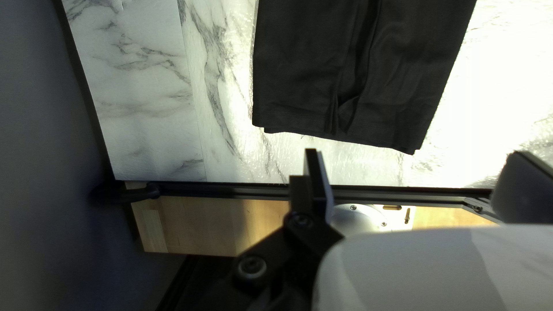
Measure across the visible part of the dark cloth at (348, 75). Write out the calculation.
Actual size ≈ 23.7 cm
Endpoints: (252, 75), (447, 77)
Size in pixels = √((447 - 252)² + (77 - 75)²) = 195 px
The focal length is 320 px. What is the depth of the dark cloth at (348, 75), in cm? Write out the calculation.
Depth = focal length × actual size / size in pixels = 320 × 23.7 / 195 = 38.9 cm
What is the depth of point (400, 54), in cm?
37.5
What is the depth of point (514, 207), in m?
0.134
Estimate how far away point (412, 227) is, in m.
0.492
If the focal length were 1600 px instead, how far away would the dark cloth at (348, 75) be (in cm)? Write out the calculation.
Depth = focal length × actual size / size in pixels = 1600 × 23.7 / 195 = 194.5 cm
